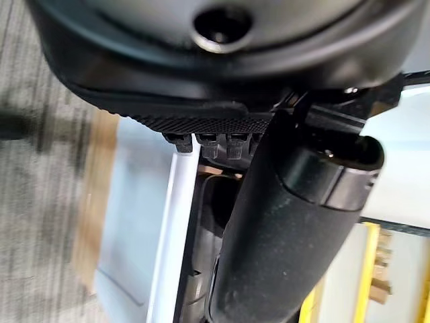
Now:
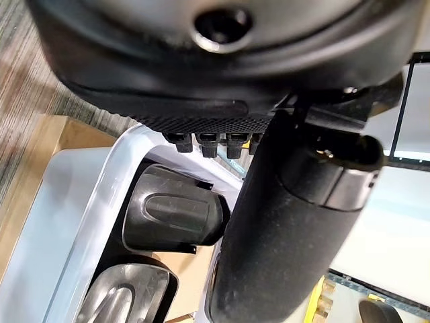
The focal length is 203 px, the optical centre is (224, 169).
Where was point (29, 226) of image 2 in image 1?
[119, 170]
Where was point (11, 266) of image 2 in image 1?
[111, 205]
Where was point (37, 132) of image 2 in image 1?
hidden
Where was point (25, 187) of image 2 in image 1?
[104, 146]
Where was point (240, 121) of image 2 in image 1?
on the gripper
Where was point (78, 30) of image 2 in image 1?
on the gripper
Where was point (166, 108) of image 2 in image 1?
on the gripper
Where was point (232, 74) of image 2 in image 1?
on the gripper
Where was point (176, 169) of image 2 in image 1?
hidden
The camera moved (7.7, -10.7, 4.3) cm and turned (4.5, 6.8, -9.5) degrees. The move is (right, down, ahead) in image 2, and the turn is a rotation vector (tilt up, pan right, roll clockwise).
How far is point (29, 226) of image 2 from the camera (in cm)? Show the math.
Same point in image 1: (119, 170)
Lens distortion: small
Without the rotation = (119, 170) rotated by (-4.5, -6.8, 9.5) degrees = (86, 166)
Parallax in y = 166 - 226 = -60 px
Pixels from centre = 166 - 169 = -3 px
Depth = (focal length * move down - pixels from centre * move ahead) / parallax = (203 * (-10.7) - (-3) * 4.3) / (-60) = (-2172.1 - (-12.9)) / (-60) = -2159.2 / (-60) = 36.0 cm
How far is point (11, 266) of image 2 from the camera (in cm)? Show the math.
Same point in image 1: (111, 205)
Lens distortion: too large to triangulate
Estimated depth ~ 35.2 cm
